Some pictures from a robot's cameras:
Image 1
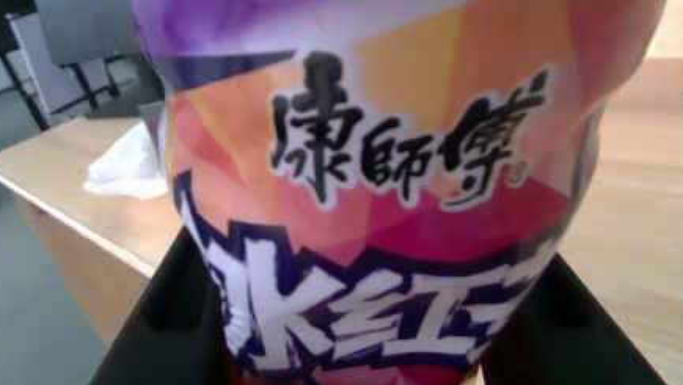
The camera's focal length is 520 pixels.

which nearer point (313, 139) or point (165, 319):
Point (313, 139).
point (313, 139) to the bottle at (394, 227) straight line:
1.5 cm.
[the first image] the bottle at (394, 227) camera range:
6.1 cm.
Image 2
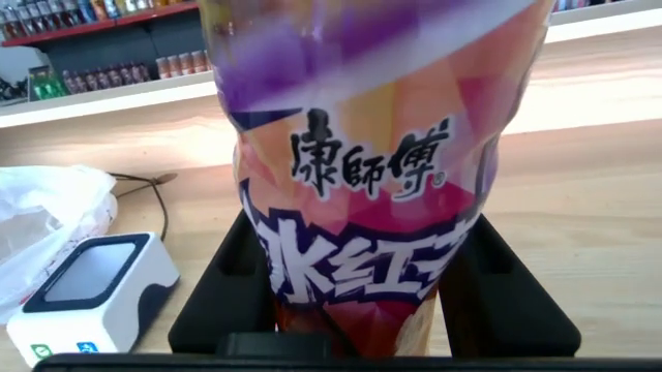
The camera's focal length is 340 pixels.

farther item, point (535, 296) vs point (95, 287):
Point (95, 287).
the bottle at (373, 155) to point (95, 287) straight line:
33.1 cm.
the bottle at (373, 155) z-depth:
5.6 cm.
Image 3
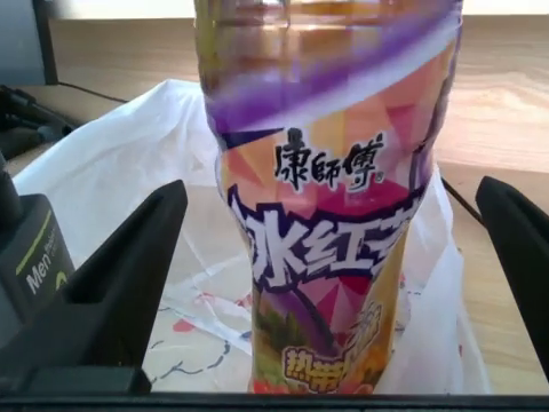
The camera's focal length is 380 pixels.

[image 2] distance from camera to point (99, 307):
26.9 cm.
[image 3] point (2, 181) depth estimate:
14.0 cm.
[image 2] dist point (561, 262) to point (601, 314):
5.7 cm.
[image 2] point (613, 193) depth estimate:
38.2 cm.
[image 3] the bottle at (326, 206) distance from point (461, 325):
14.7 cm.
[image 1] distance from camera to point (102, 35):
103.2 cm.
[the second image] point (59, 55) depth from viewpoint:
210.6 cm.
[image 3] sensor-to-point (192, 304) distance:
24.0 cm.
